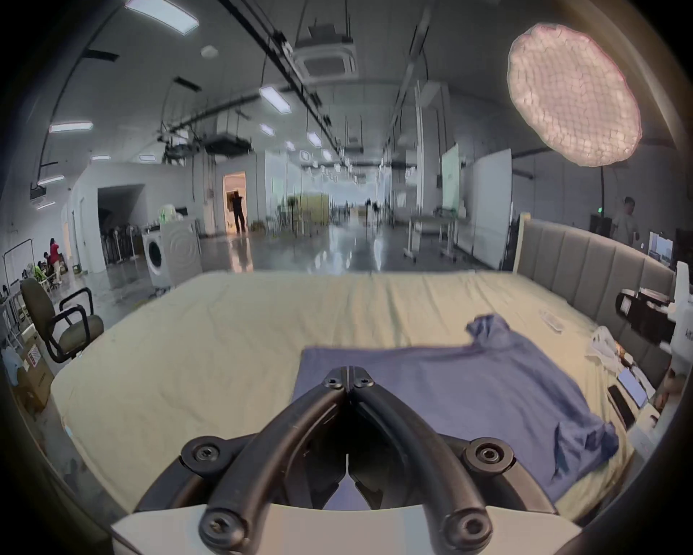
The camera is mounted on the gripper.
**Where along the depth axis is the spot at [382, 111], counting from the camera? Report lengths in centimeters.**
576.2 centimeters

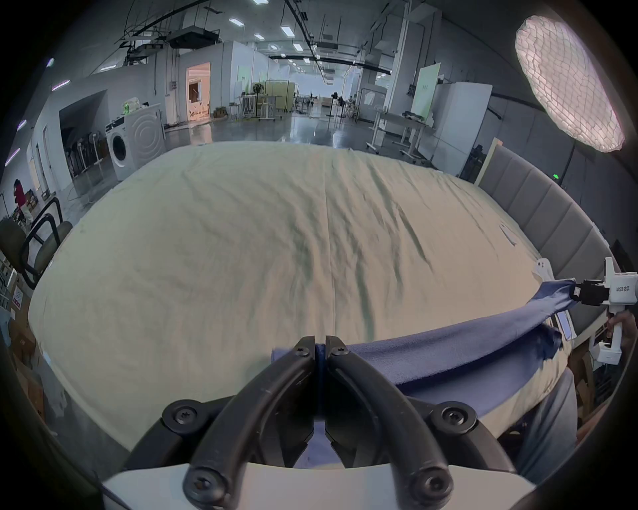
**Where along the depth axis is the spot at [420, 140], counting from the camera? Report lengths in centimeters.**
328.2 centimeters

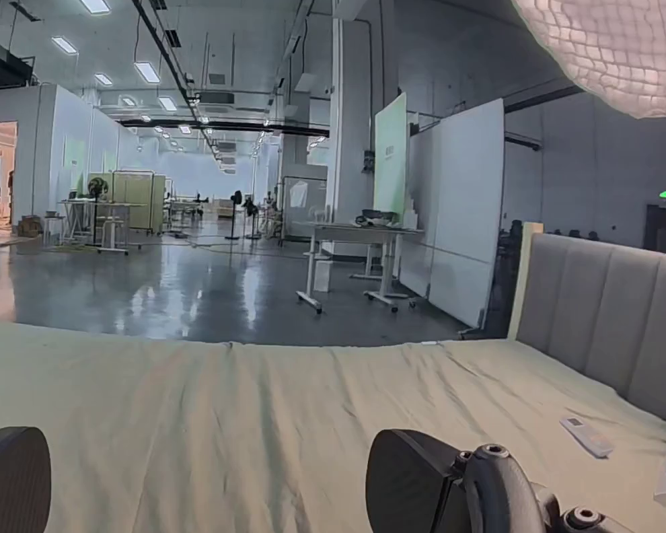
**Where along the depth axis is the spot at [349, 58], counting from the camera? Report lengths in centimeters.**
588.9 centimeters

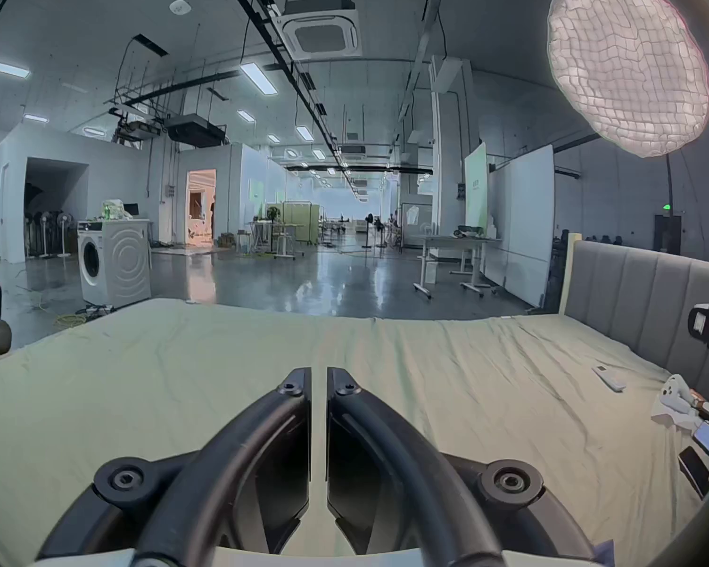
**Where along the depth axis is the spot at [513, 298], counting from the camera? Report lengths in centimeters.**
315.3 centimeters

